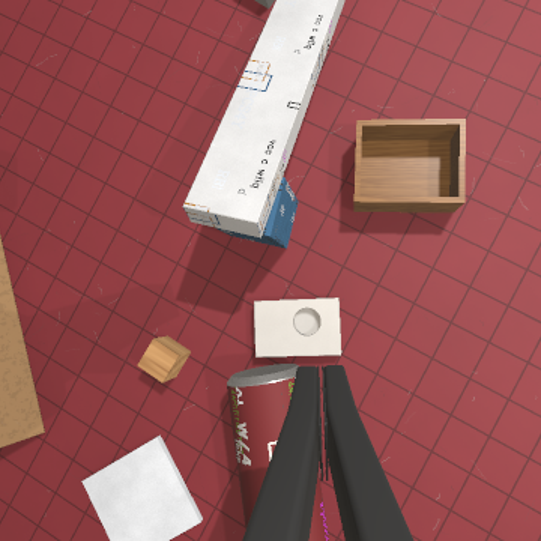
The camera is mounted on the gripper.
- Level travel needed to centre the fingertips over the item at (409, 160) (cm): 13.3 cm
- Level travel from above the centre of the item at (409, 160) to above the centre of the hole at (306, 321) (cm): 13.0 cm
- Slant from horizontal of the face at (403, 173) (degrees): 0°
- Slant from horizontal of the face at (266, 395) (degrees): 12°
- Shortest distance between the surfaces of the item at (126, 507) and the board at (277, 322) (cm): 9.9 cm
